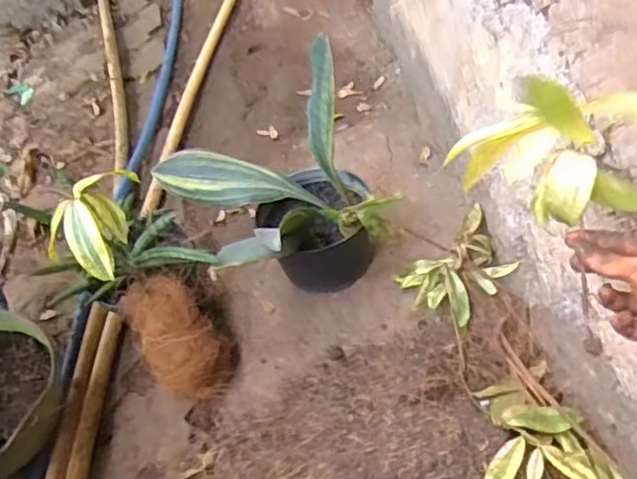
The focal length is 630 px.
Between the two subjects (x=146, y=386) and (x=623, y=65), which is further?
(x=146, y=386)

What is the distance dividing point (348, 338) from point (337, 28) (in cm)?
76.8

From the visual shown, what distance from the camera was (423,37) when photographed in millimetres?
1027

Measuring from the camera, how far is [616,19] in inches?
27.99

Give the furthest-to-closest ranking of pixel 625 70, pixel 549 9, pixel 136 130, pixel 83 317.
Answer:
pixel 136 130 → pixel 83 317 → pixel 549 9 → pixel 625 70

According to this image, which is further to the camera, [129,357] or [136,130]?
[136,130]

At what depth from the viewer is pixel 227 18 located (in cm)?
135.6

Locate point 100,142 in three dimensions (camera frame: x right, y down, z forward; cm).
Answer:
(-39.1, -17.5, 113.5)

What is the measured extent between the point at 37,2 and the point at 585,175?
1289 millimetres

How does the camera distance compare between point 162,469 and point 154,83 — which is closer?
point 162,469

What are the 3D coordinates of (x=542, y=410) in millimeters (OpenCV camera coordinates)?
(221, 168, 621)

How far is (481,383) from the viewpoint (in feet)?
2.25

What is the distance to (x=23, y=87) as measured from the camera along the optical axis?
1270mm

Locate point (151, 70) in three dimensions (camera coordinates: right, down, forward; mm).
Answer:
(-331, -335, 1254)

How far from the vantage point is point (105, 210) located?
2.337ft

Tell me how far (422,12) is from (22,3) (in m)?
0.88

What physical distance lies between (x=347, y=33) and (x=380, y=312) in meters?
0.70

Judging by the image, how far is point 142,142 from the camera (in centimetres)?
110.6

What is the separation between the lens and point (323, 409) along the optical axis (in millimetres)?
671

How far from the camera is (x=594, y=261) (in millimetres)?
461

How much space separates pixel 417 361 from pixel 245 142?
520 mm

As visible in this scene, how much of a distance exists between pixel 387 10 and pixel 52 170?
0.67 m

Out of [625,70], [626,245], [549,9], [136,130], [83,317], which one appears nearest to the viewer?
[626,245]
